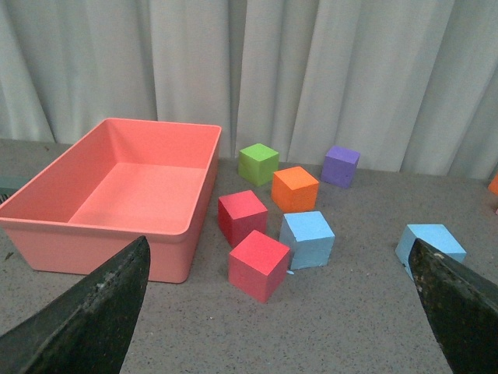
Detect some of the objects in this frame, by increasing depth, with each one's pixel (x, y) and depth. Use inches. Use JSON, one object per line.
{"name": "red cube", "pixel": [257, 265], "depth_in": 15.3}
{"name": "light blue cube", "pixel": [310, 238], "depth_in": 17.0}
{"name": "light blue cube", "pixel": [438, 236], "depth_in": 17.7}
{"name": "red cube", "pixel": [240, 213], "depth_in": 18.6}
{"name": "orange cube", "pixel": [294, 190], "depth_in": 21.1}
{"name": "gray curtain", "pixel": [408, 86], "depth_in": 24.3}
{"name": "green cube", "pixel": [257, 163], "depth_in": 24.3}
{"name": "pink plastic bin", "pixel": [124, 180], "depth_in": 25.1}
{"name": "purple cube", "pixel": [340, 165], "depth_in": 25.1}
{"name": "orange cube", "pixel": [492, 187], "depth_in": 26.8}

